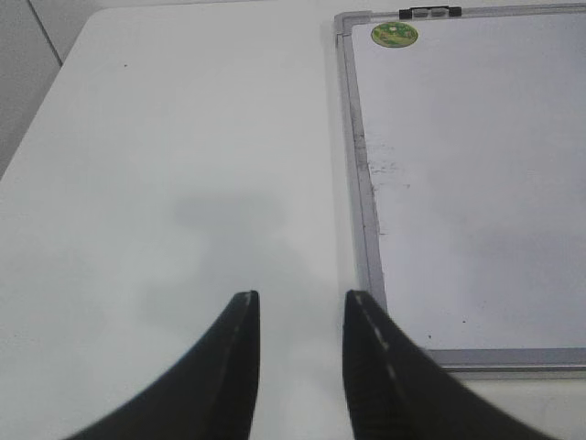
Prompt: From this vantage point, how far off is the board located at (475, 183)? In meters, please. Answer in JSON.
Response: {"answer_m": 0.404}

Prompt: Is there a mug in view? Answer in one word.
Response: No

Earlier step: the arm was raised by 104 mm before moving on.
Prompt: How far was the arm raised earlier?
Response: 104 mm

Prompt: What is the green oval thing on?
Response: The green oval thing is on the white board with the grey frame.

Prompt: need to line the fingers up with the board located at (475, 183), which way, left or right? Answer in JSON.
Response: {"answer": "right"}

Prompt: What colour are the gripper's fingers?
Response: The gripper's fingers are black.

